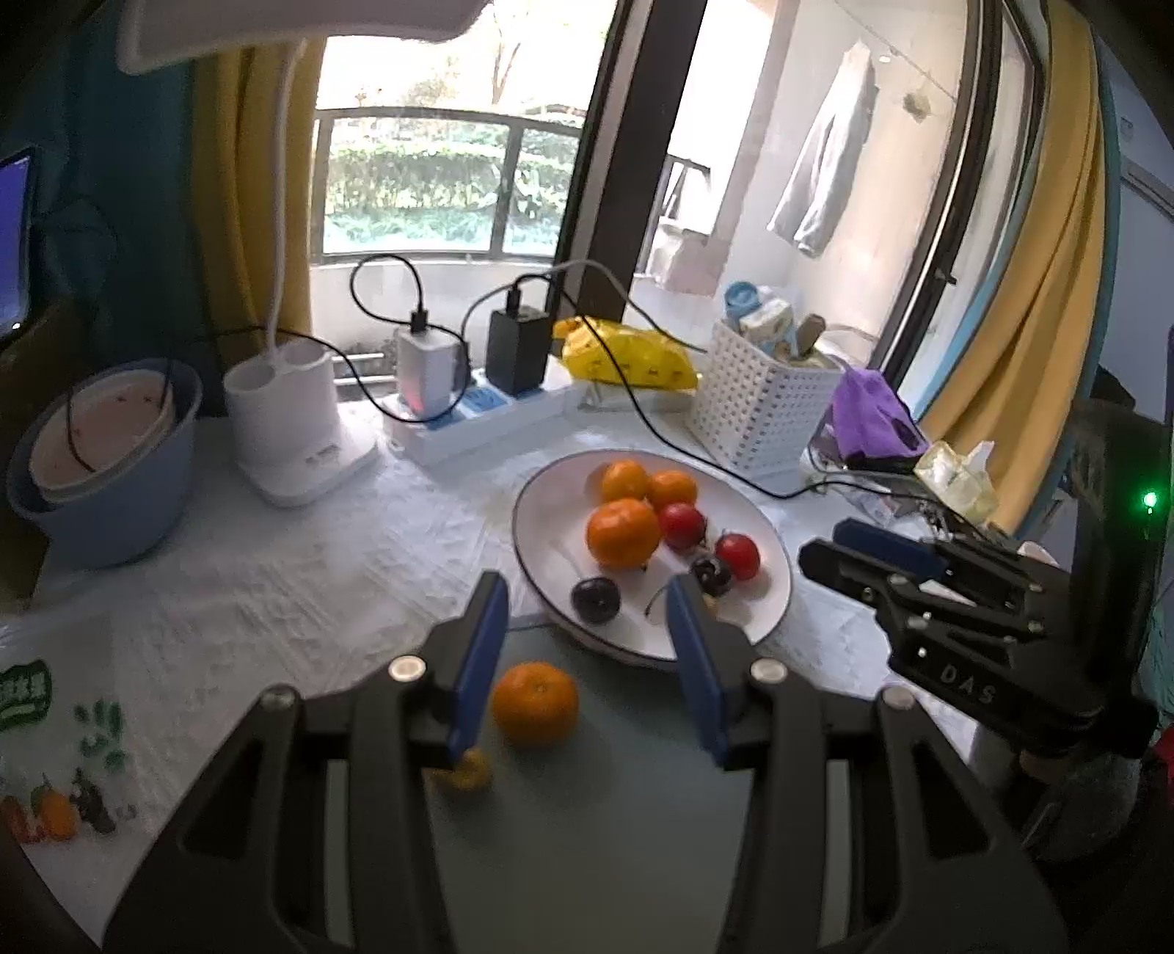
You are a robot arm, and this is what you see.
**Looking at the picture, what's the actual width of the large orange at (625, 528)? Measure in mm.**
about 43 mm

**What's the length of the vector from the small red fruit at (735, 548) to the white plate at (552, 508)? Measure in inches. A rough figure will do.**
about 5 in

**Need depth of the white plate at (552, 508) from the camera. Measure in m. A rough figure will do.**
about 0.29 m

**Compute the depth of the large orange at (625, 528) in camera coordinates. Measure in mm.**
about 249 mm

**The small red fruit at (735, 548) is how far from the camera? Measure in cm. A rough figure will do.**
about 27 cm

